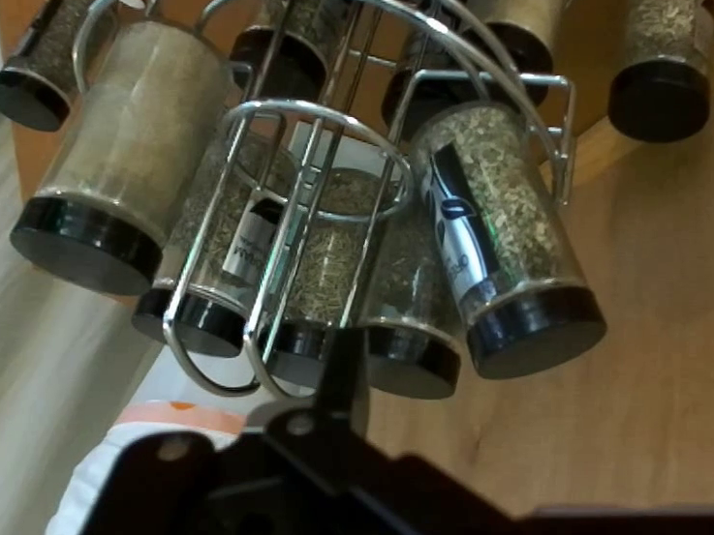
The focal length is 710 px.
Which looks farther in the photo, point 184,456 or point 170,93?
point 170,93

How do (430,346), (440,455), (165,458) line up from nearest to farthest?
(165,458), (430,346), (440,455)

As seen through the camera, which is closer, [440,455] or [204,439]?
[204,439]

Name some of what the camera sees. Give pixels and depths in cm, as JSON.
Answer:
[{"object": "tilting container", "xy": [506, 214], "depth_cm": 22.2}]

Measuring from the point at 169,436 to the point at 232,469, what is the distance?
11 mm

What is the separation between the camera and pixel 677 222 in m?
0.335

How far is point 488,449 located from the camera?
0.416m

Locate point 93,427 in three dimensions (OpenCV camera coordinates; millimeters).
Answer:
(-545, 334, 1556)

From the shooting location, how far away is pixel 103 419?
1.566 m

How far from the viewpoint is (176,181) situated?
0.257m

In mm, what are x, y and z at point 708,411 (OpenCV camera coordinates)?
(139, 57, 269)

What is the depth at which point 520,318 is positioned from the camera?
207mm

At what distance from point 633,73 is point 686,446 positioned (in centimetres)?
16.3

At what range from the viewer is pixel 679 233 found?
0.331 metres

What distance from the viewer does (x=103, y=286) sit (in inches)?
10.23

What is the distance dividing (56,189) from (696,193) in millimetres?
277

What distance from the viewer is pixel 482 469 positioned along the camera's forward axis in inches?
16.35

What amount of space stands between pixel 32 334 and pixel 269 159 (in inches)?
57.22
